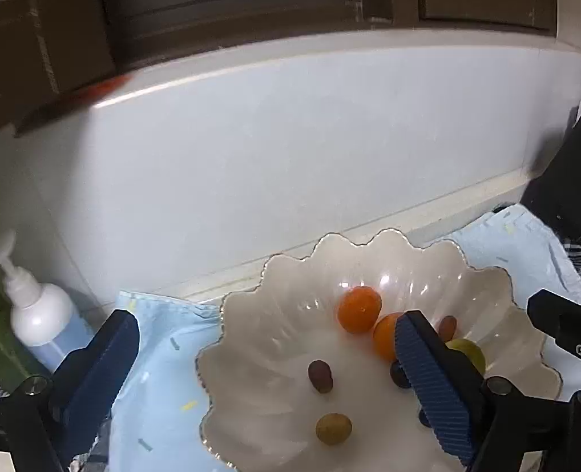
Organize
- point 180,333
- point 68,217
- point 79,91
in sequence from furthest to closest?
point 180,333
point 68,217
point 79,91

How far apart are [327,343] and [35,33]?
0.339m

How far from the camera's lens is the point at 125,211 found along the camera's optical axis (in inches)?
10.47

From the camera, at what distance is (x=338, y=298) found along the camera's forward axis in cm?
34.5

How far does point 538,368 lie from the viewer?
21.5 centimetres

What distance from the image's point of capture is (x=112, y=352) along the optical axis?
0.285 feet

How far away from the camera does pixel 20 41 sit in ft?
0.429

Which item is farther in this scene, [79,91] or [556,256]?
[556,256]

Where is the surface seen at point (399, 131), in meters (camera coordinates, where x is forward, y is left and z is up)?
(0.325, -0.109, 0.102)

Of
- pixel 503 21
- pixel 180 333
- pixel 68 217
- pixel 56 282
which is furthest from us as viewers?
pixel 503 21

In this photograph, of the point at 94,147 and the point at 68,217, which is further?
the point at 68,217

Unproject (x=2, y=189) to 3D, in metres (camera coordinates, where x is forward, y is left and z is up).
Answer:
(0.208, 0.228, 0.034)

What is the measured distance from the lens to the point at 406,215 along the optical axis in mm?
394

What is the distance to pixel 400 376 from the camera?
26.9 centimetres

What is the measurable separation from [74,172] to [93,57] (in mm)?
90

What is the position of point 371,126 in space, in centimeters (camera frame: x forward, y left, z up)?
(31.0, -7.7, 10.1)

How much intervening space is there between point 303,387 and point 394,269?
0.145 metres

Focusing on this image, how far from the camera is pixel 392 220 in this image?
38.9 cm

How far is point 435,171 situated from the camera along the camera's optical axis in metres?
0.378

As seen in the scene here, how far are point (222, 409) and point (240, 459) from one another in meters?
0.043

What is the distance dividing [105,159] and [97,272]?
11.3 centimetres

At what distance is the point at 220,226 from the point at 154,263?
71mm
